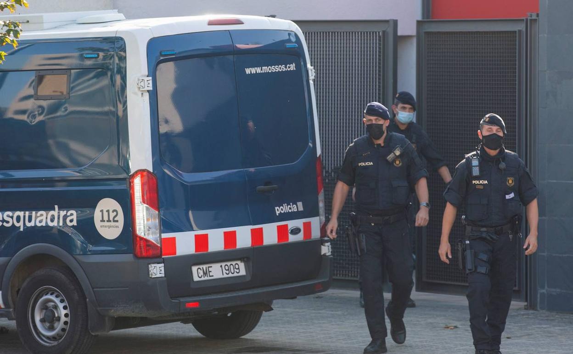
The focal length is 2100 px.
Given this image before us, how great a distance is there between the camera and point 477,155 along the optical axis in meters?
14.2

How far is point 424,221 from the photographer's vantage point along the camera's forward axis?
605 inches

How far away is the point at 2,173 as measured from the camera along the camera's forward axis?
14.4 meters

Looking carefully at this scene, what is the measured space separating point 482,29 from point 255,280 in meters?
5.73

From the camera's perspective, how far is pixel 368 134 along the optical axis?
15.5 metres

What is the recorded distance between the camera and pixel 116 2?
2548cm

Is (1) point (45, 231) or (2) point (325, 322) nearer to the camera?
(1) point (45, 231)

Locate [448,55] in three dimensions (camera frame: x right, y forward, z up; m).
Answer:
(1.51, 19.61, 1.13)

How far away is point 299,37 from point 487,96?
445cm

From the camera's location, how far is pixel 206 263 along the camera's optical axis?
13.7m

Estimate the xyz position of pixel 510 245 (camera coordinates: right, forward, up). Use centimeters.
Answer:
(150, 1405, -46)

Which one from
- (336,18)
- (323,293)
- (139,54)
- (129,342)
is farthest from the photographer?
(336,18)

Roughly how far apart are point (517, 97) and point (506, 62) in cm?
37

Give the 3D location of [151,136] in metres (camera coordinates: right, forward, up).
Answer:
(-0.85, 13.25, 0.26)

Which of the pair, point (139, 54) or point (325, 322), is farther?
point (325, 322)

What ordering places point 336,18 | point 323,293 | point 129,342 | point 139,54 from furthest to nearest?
point 336,18 > point 323,293 > point 129,342 > point 139,54

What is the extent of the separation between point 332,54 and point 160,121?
7.52 metres

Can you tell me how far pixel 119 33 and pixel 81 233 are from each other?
1.35 m

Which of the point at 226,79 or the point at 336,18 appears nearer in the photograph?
the point at 226,79

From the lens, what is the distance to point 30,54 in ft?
46.9

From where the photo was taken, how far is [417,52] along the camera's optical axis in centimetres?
1980

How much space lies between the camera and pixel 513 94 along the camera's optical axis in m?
19.0

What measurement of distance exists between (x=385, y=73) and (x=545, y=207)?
2.85 meters
